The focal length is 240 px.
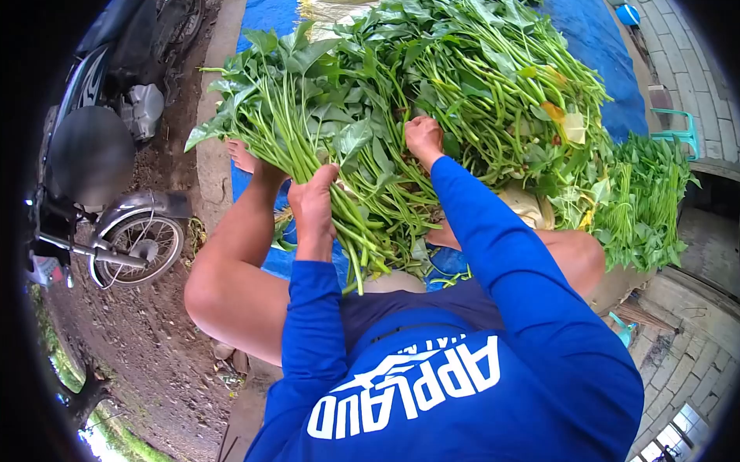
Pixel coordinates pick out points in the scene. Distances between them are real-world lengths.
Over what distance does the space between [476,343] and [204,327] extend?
1.235ft

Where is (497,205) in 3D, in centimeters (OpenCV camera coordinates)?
(18.5, -3.8, 31.4)

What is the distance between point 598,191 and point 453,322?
2.249ft

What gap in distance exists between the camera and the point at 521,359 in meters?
0.17

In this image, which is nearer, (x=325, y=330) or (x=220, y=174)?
(x=325, y=330)

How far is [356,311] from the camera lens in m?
0.43

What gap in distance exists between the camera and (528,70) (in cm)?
33.8

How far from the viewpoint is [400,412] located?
18.2 centimetres

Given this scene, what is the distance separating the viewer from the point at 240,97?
12.65 inches

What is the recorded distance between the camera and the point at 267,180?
51.4 centimetres

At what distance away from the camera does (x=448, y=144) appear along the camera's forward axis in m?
0.61

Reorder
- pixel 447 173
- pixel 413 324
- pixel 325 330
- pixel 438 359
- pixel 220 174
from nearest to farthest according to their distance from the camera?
pixel 438 359 → pixel 325 330 → pixel 413 324 → pixel 447 173 → pixel 220 174

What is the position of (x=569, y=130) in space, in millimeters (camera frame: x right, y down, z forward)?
(403, -217, 333)

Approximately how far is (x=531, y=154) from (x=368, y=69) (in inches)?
17.25

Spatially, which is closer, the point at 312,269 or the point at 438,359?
the point at 438,359

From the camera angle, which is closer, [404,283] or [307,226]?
[307,226]

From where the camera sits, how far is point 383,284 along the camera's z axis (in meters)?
0.67

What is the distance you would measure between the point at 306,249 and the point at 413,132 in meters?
0.33

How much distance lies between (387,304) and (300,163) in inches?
12.11

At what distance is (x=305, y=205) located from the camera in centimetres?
34.8

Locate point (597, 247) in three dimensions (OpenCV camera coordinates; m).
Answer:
(0.397, 0.026, 0.279)

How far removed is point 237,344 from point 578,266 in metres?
0.60

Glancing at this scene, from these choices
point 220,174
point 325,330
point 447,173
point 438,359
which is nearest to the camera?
point 438,359
